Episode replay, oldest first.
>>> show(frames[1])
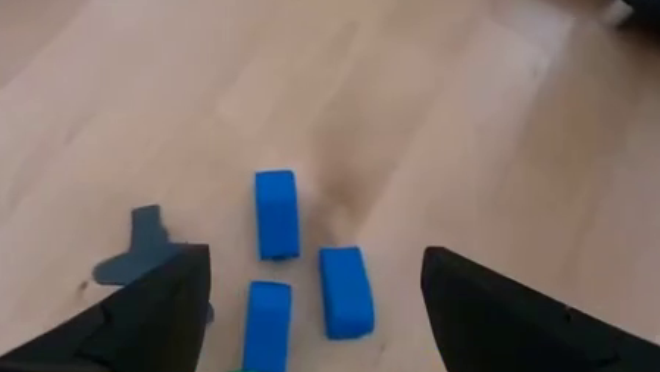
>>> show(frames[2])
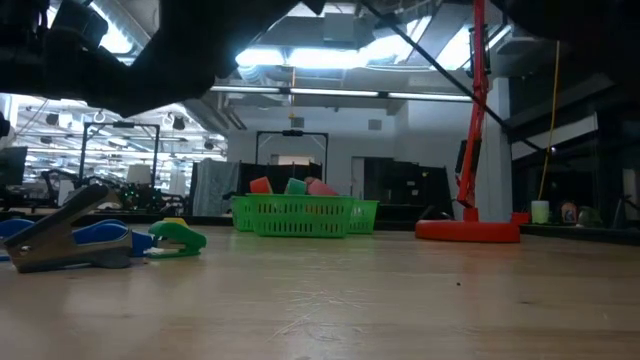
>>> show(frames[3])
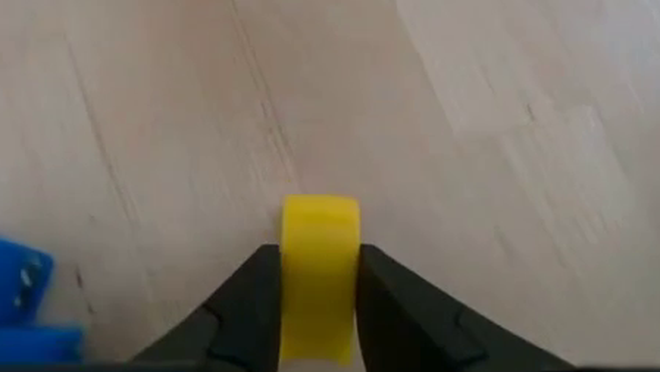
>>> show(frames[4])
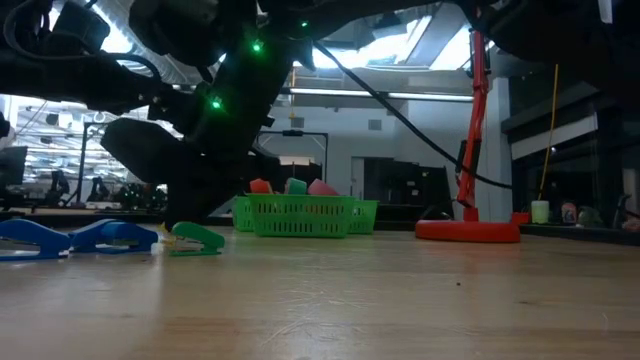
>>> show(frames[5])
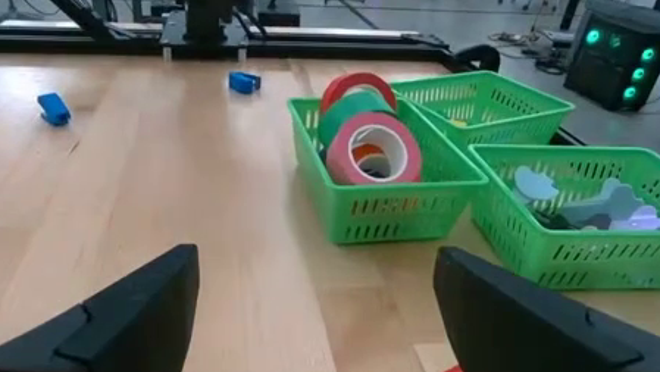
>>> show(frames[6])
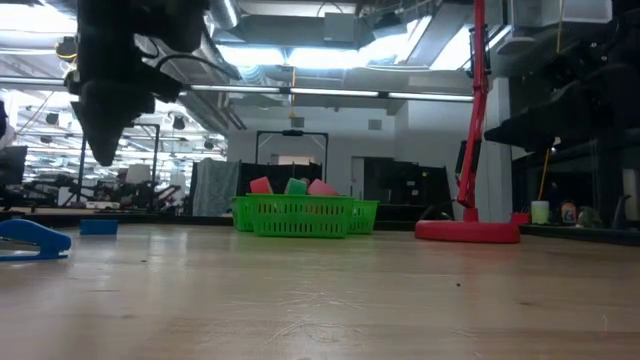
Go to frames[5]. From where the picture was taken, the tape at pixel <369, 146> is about 0.351 m away.
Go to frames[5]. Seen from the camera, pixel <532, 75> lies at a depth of 3.094 m.
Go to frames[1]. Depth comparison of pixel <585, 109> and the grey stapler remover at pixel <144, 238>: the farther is pixel <585, 109>.
